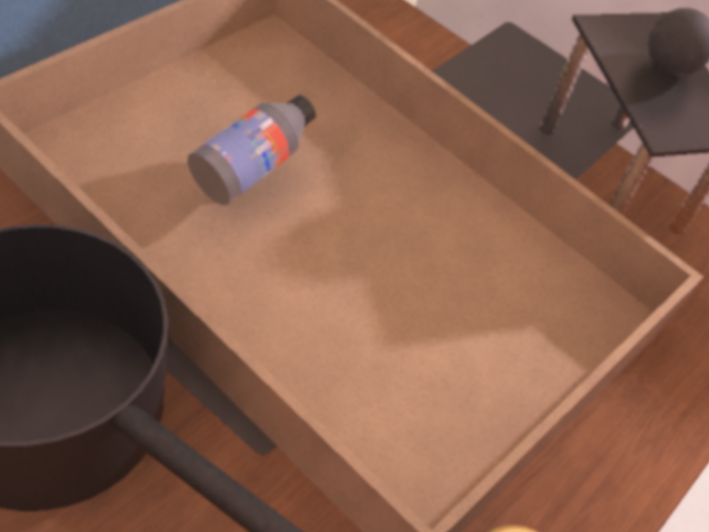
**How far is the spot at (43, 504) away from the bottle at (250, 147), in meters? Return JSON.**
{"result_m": 0.371}

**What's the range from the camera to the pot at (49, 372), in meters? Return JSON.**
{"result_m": 0.835}

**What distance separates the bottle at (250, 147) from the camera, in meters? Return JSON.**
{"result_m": 0.925}

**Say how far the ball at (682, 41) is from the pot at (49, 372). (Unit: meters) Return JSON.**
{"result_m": 0.665}

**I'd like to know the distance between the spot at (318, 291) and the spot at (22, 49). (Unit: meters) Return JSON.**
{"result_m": 0.528}

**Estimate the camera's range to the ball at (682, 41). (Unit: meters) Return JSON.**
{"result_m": 0.937}

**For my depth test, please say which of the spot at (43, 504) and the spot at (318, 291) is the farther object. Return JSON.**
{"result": "spot at (318, 291)"}

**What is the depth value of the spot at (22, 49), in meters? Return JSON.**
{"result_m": 1.184}

